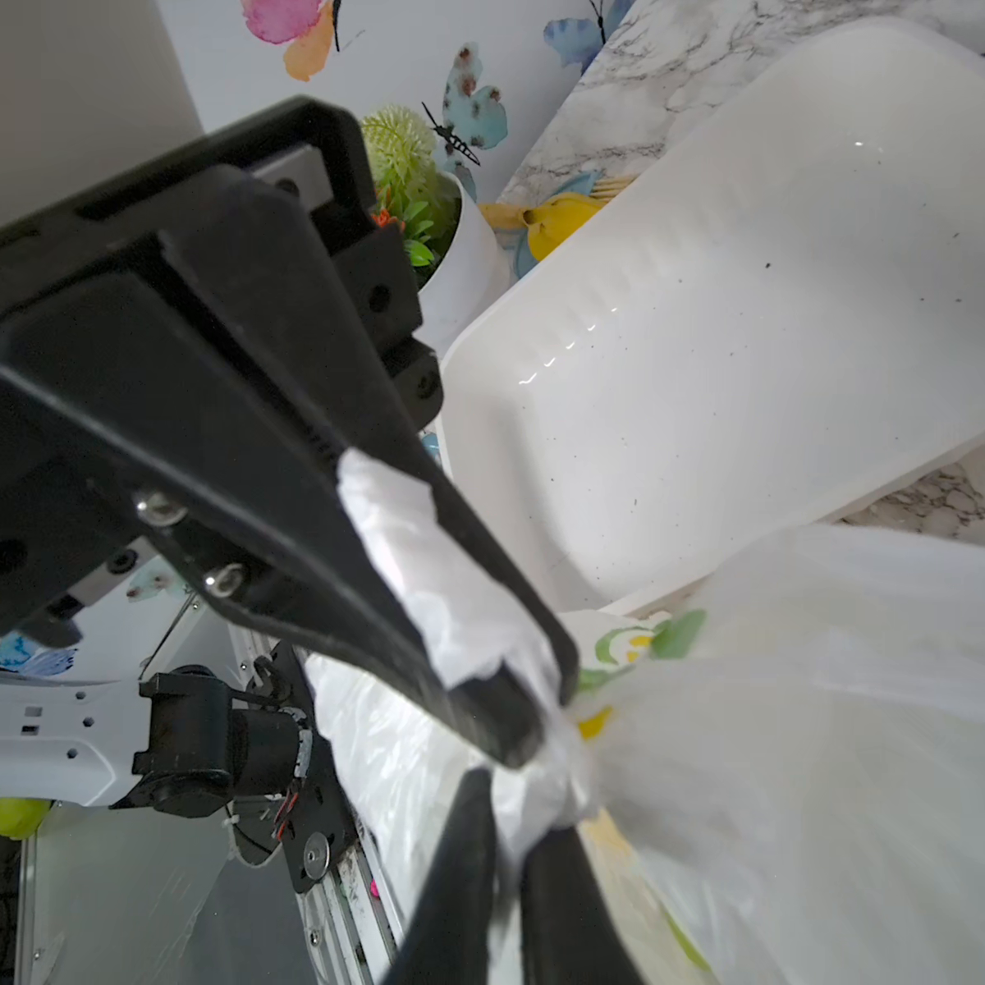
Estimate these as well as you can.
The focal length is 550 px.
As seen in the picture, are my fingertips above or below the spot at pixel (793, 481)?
below
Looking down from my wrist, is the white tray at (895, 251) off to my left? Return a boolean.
false
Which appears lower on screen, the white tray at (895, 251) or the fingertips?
the fingertips
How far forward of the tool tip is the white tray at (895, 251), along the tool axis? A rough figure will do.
about 11in
